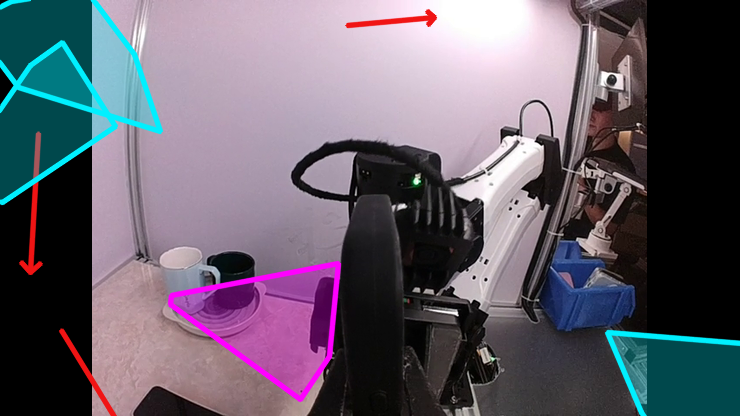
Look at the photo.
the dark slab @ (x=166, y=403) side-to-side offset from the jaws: left: 29 centimeters
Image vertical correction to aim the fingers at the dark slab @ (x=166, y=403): down
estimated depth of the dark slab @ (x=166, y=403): 30 centimeters
